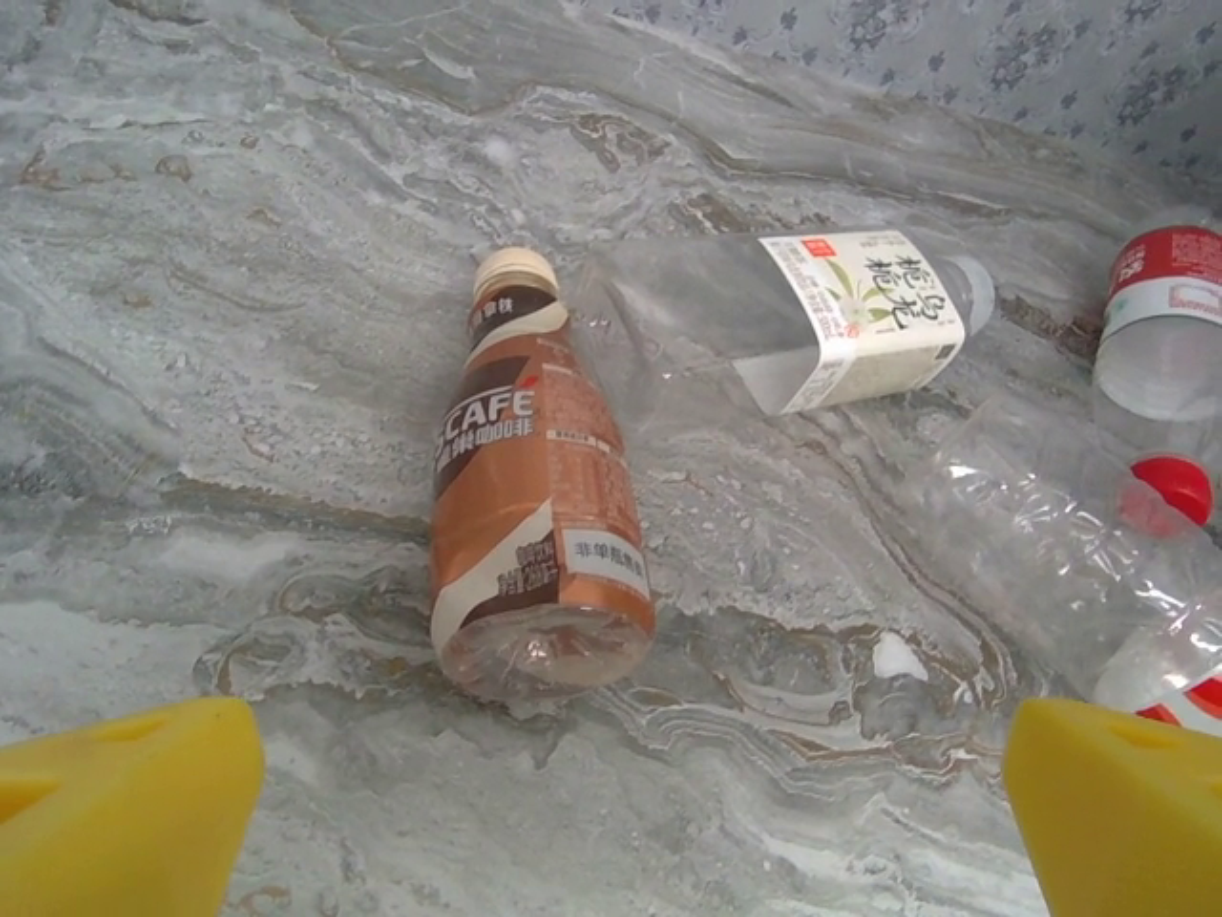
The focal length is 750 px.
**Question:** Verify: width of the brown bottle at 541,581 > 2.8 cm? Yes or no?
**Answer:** Yes.

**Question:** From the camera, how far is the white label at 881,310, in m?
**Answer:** 0.295 m.

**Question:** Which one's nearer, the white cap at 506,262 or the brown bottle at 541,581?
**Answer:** The brown bottle.

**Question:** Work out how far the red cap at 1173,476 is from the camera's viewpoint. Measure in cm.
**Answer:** 30.1 cm.

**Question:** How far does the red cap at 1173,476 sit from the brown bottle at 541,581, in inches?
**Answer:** 10.7 in.

